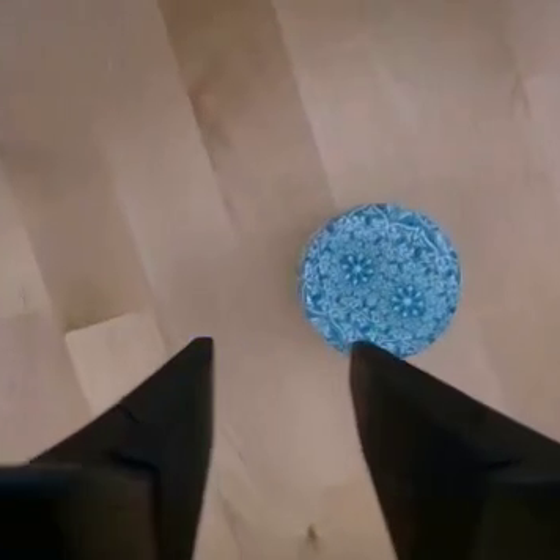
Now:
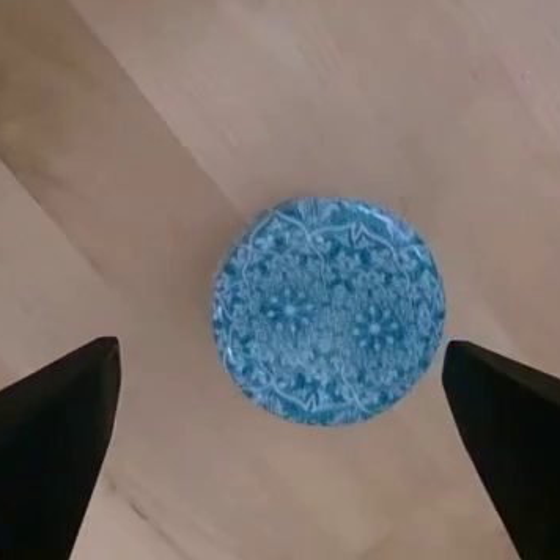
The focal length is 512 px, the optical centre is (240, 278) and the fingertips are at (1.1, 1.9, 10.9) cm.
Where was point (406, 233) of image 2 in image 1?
[448, 247]
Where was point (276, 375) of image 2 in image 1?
[333, 308]
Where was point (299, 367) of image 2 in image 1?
[350, 308]
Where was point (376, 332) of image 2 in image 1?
[407, 304]
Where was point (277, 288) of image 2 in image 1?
[355, 251]
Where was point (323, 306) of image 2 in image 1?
[379, 274]
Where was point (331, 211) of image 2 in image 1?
[406, 215]
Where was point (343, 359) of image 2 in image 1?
[380, 314]
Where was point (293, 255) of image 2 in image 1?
[373, 233]
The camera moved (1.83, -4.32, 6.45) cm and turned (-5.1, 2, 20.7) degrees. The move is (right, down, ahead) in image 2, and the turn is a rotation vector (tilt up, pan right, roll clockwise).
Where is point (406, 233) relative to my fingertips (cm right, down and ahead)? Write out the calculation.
In image 1: (448, 247)
Lens distortion: small
Corrected for the turn = (448, 247) rotated by (5.1, -2, -20.7) degrees = (398, 134)
Parallax in y = 134 − 233 = -99 px
Pixels from centre = 134 − 278 = -144 px
Depth = (focal length × move down − pixels from centre × move ahead) ÷ parallax = (512 × (-4.32) − (-144) × 6.45) ÷ (-99) = (-2211.84 − (-928.8)) ÷ (-99) = -1283.04 ÷ (-99) = 13.0 cm
Right of the camera = (x − centre x) × depth ÷ focal length = (406 − 240) × 13.0 ÷ 512 = 4.2 cm
Down from the camera = (y − centre y) × depth ÷ focal length = (233 − 278) × 13.0 ÷ 512 = -1.1 cm
Offset = (right, down, depth) − fingertips = (4.2, -1.1, 13.0) − (1.1, 1.9, 10.9) = (3.1, -3.0, 2.1) cm
Between the fingers? no
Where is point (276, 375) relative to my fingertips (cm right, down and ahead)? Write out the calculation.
In image 1: (333, 308)
Lens distortion: small
Corrected for the turn = (333, 308) rotated by (5.1, -2, -20.7) degrees = (312, 232)
Parallax in y = 232 − 375 = -143 px
Pixels from centre = 232 − 278 = -46 px
Depth = (focal length × move down − pixels from centre × move ahead) ÷ parallax = (512 × (-4.32) − (-46) × 6.45) ÷ (-143) = (-2211.84 − (-296.7)) ÷ (-143) = -1915.14 ÷ (-143) = 13.4 cm
Right of the camera = (x − centre x) × depth ÷ focal length = (276 − 240) × 13.4 ÷ 512 = 0.9 cm
Down from the camera = (y − centre y) × depth ÷ focal length = (375 − 278) × 13.4 ÷ 512 = 2.5 cm
Offset = (right, down, depth) − fingertips = (0.9, 2.5, 13.4) − (1.1, 1.9, 10.9) = (-0.2, 0.6, 2.5) cm
Between the fingers? no
